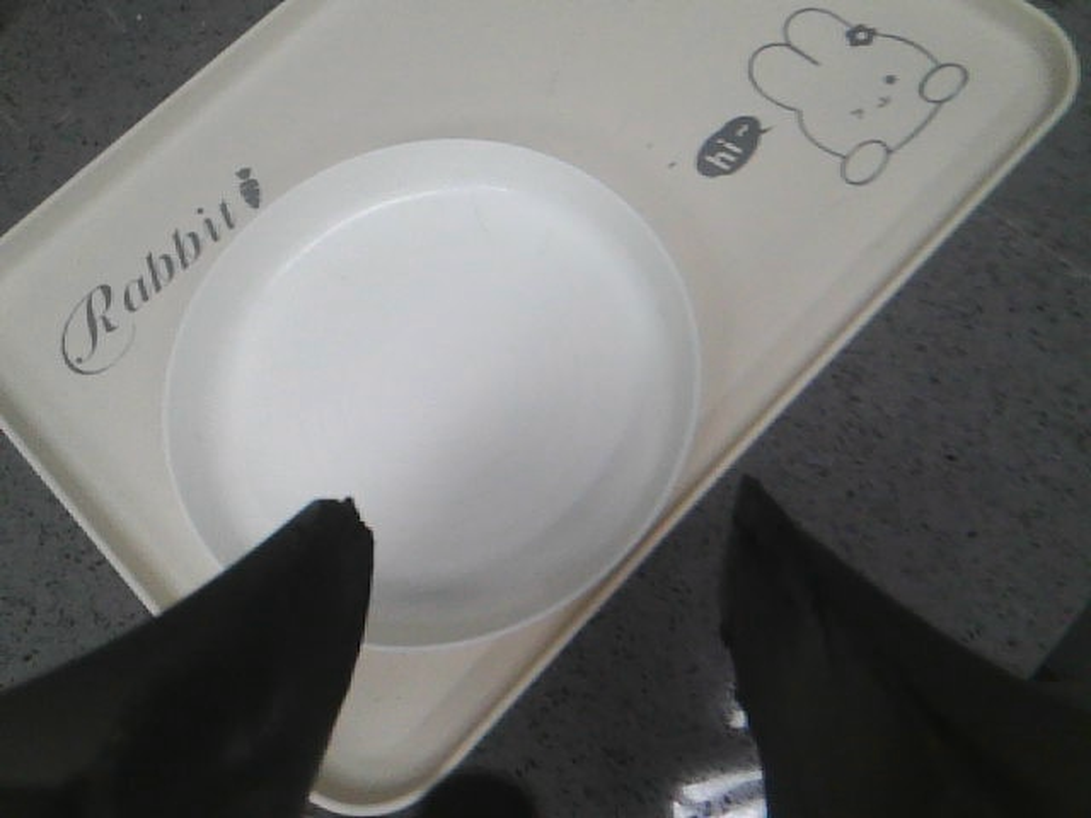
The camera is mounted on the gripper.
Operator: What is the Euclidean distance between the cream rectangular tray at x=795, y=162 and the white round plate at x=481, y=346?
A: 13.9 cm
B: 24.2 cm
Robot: A
